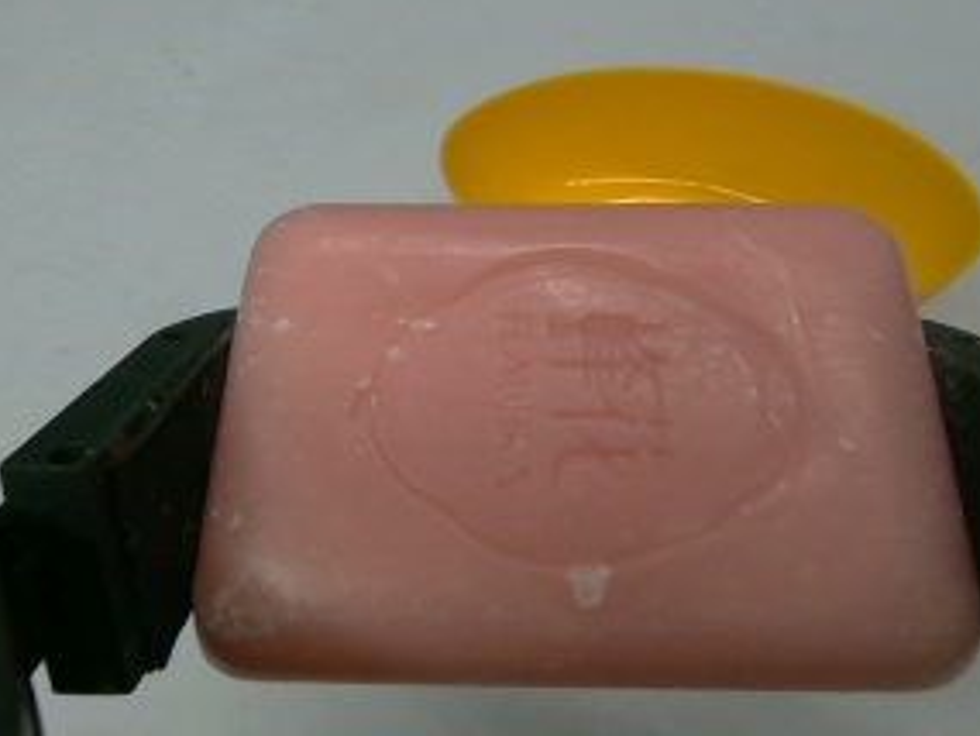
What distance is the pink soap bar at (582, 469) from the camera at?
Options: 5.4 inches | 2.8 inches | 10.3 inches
2.8 inches
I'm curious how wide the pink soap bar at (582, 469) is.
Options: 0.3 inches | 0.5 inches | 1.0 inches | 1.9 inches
1.9 inches
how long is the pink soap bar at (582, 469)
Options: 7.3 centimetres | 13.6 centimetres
7.3 centimetres
